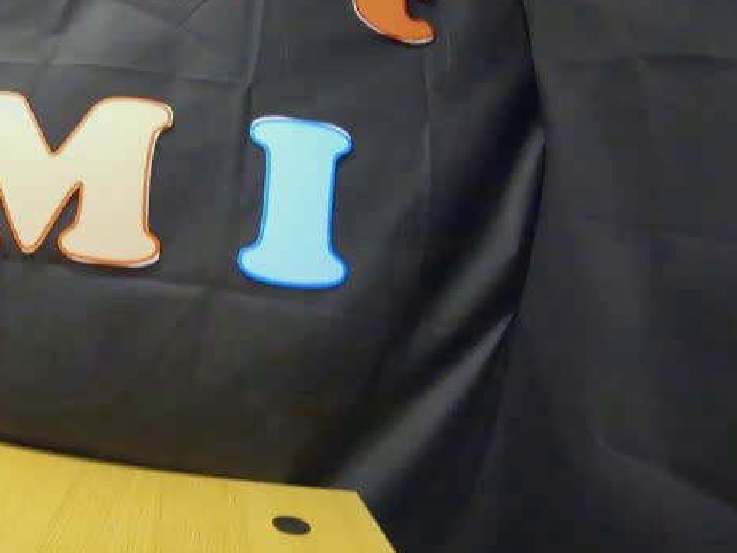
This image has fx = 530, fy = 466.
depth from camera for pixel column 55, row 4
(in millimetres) 671 mm
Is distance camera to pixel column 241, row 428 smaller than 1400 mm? Yes
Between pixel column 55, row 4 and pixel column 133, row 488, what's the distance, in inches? 36.7 in
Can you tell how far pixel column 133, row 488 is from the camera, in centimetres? 59.5 cm
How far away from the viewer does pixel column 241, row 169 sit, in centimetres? 77.0 cm
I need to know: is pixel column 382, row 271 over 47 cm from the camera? Yes
